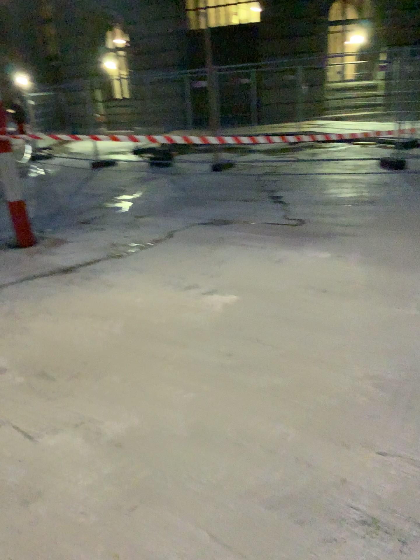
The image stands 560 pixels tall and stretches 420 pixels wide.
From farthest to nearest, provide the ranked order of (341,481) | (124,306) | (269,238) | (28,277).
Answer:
(269,238)
(28,277)
(124,306)
(341,481)

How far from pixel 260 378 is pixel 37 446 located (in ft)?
3.73

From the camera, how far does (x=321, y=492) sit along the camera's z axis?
1.74 meters

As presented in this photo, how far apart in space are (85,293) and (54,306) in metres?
0.29

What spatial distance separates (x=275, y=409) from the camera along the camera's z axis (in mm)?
2221

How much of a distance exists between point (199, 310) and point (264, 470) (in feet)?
5.30

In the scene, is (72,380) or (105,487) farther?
(72,380)

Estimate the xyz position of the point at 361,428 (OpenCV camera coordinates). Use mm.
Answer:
(669, 682, 2047)

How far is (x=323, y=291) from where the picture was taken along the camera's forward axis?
11.7 feet

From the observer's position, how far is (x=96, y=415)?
229cm

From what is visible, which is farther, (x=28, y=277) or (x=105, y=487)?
(x=28, y=277)

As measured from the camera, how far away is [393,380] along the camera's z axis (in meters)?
2.37

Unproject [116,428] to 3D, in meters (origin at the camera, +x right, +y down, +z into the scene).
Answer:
(-0.44, 0.73, 2.18)

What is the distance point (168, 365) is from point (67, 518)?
3.50 feet

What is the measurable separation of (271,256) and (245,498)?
114 inches

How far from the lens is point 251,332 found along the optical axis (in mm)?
2990

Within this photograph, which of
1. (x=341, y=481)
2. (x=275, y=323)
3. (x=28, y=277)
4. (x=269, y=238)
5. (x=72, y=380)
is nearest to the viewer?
(x=341, y=481)

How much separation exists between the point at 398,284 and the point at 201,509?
98.4 inches

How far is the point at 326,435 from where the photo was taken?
203 cm

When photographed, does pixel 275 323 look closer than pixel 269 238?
Yes

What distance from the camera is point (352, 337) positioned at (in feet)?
9.33

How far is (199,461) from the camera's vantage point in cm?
194

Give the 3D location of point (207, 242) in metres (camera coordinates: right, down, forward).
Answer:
(-0.01, -0.33, 4.98)
